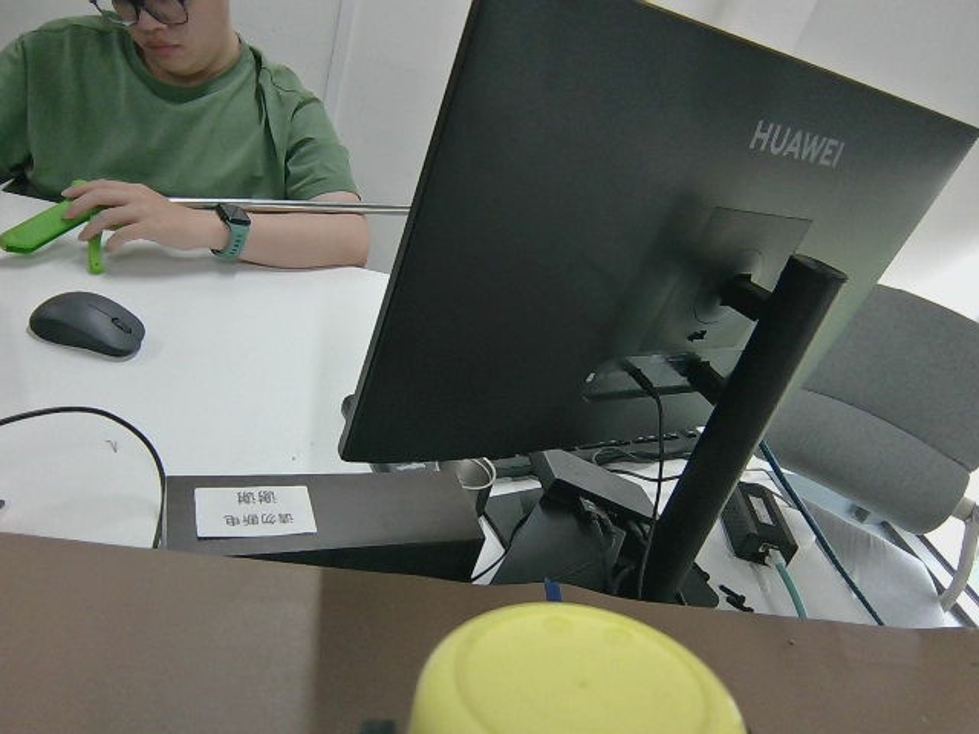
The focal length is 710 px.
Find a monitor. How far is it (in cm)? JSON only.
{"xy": [630, 156], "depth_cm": 41.4}
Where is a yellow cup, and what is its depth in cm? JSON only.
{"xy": [556, 665], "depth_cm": 13.0}
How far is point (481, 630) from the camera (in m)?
0.137
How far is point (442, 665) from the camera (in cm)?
13.0
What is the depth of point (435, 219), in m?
0.382
